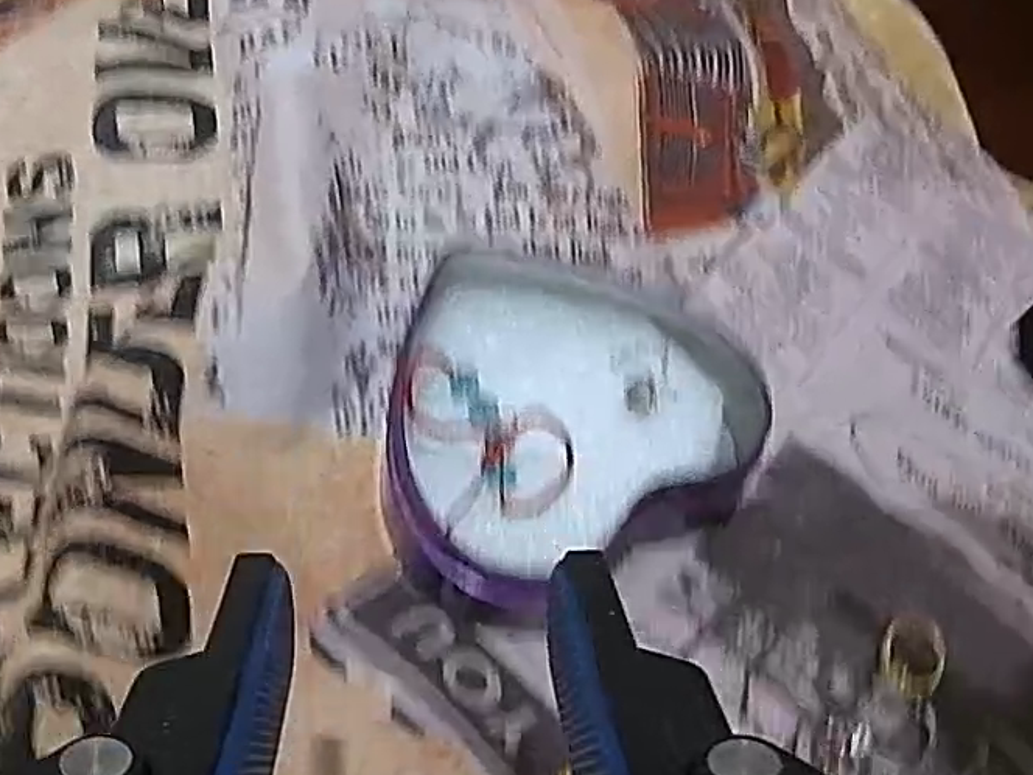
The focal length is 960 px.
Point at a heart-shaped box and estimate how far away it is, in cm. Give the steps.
Location: (579, 414)
Edge pixels: (392, 377), (726, 513)
Size in pixels = √((726 − 392)² + (513 − 377)²) = 361 px
Real size ≈ 9.4 cm
Depth = focal length × real size / size in pixels = 960 × 9.4 / 361 = 25.0 cm
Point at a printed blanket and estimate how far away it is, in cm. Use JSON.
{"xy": [50, 274], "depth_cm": 27.3}
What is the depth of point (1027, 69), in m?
1.577
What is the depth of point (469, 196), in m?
0.305
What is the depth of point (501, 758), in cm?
19.9
